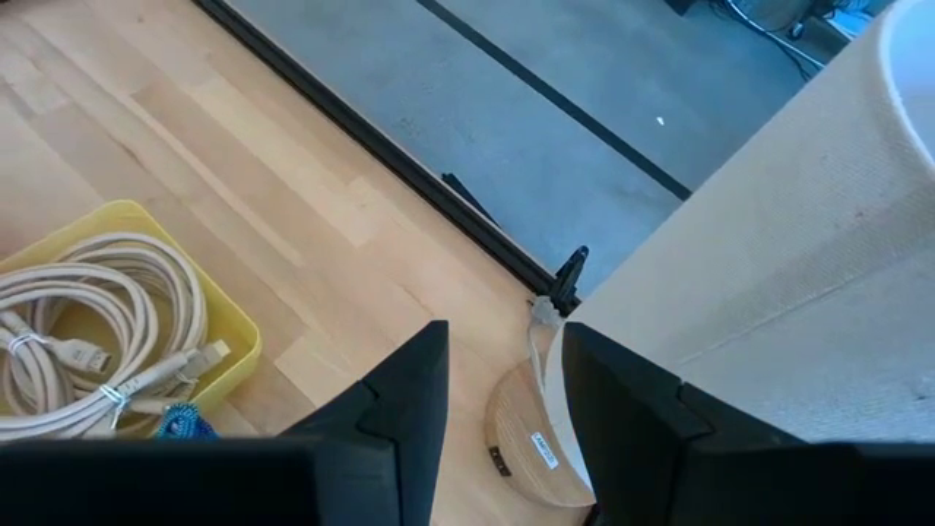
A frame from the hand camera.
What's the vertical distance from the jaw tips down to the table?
I'd estimate 36.5 cm.
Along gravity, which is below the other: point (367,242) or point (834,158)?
Point (367,242) is lower.
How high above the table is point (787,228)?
It's 37.1 cm up.
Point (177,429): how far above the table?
Its height is 8.1 cm.
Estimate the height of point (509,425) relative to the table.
It's 3.2 cm up.
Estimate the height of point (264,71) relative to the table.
It's 0.0 cm up.
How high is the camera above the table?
The camera is at 46.6 cm.
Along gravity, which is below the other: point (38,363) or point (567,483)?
Point (567,483) is lower.
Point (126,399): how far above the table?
Its height is 6.6 cm.
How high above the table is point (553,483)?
It's 3.4 cm up.
